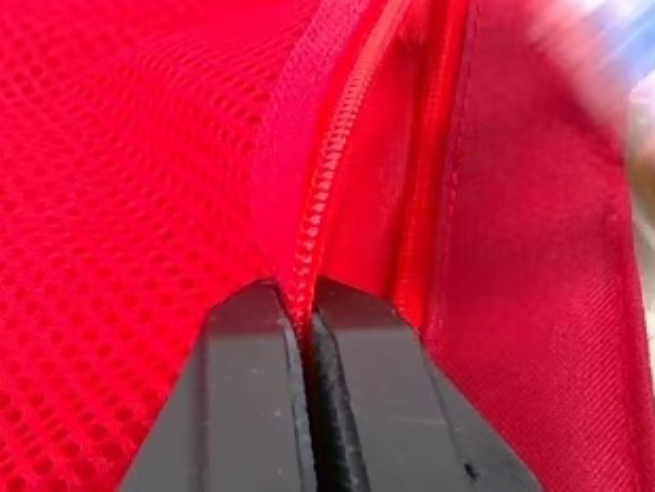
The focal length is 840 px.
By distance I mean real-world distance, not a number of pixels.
Question: Next, the distance between pixel (452, 342) and pixel (77, 403).
Answer: 0.053 m

Question: how far is it pixel (308, 380) to pixel (391, 431)
Answer: 0.014 m

Question: Say the depth of pixel (244, 314).
Answer: 0.083 m

Question: How far off is pixel (308, 380) from whoever took this picture?
Answer: 0.080 m

Question: how much further is pixel (573, 124) than pixel (452, 342) from the cam
Answer: 0.028 m

Question: In the actual world, pixel (577, 242) is how far from pixel (244, 314)?
Answer: 0.072 m

Question: does the camera sit more than 0.049 m from pixel (77, 403)
Answer yes or no.
Answer: yes

